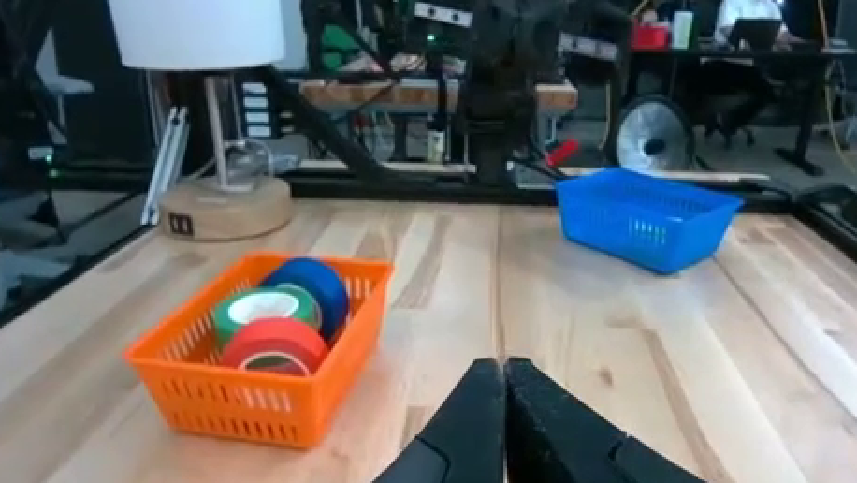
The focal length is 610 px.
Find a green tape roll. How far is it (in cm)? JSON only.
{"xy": [268, 302], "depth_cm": 38.9}
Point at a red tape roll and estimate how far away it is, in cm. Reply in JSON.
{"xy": [277, 347], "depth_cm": 32.5}
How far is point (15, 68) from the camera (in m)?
0.709
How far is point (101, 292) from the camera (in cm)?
50.8
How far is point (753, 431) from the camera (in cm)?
35.7
